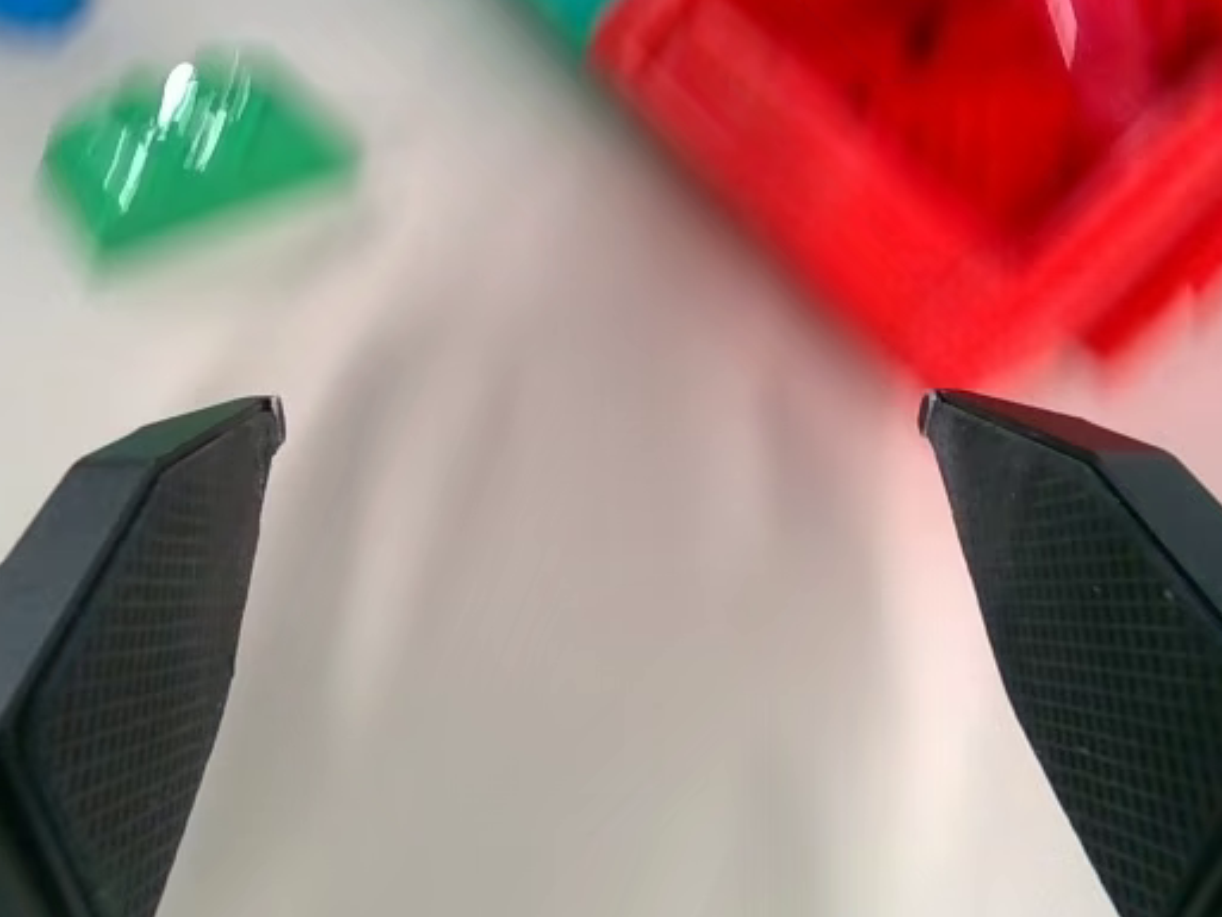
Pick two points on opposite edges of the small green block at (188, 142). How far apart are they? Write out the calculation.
True size: about 5.7 cm
Edges: (53, 185), (312, 103)
Apparent size = sqrt((312 - 53)^2 + (185 - 103)^2) = 272 px
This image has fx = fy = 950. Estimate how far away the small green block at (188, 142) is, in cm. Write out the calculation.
Distance from the camera = focal length * true size / apparent size = 950 * 5.7 / 272 = 19.9 cm
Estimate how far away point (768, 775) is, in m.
0.139
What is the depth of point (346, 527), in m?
0.162
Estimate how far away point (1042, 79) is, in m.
0.213
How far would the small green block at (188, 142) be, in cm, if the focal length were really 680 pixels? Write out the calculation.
Distance from the camera = focal length * true size / apparent size = 680 * 5.7 / 272 = 14.2 cm
